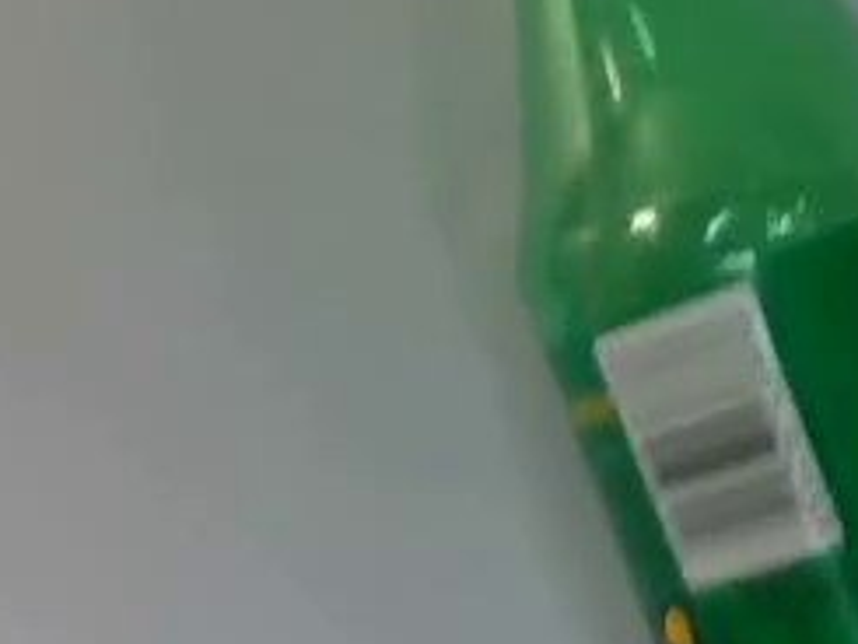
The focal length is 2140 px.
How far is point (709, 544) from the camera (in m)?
0.269
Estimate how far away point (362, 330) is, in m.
0.296
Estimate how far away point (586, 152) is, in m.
0.277
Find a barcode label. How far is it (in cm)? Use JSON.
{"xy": [695, 383], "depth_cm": 26.5}
